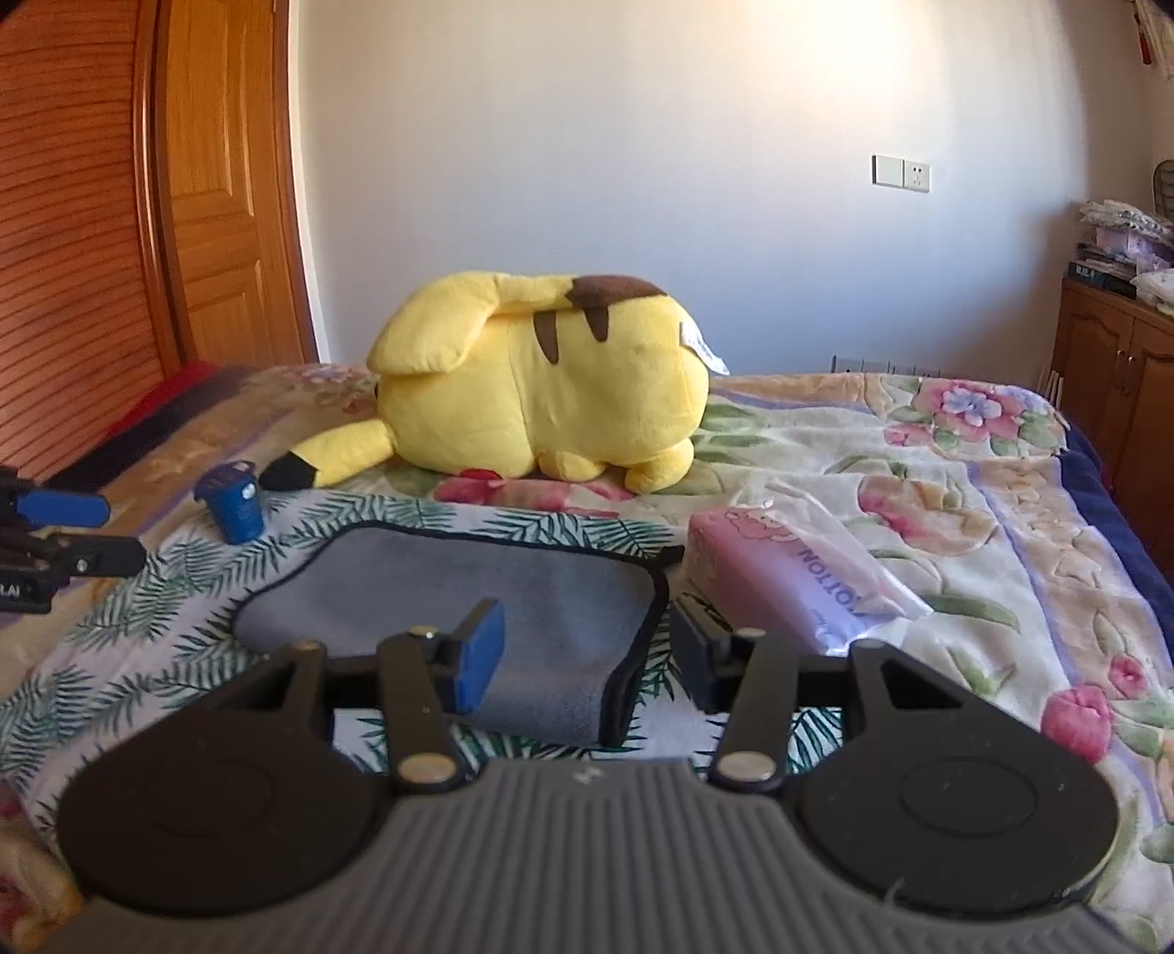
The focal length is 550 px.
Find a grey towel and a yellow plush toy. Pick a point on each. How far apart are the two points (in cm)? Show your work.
Grey towel: at (580, 610), depth: about 36.9 cm
Yellow plush toy: at (511, 376), depth: about 56.9 cm
Difference in the image plane: about 21.6 cm
Depth difference = 56.9 - 36.9 = 20.0 cm
Straight-line distance = sqrt(difference in the image plane^2 + depth difference^2) = sqrt(21.6^2 + 20.0^2) = 29.4 cm
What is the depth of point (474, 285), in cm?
56.1
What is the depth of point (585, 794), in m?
0.052
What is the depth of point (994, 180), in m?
1.029
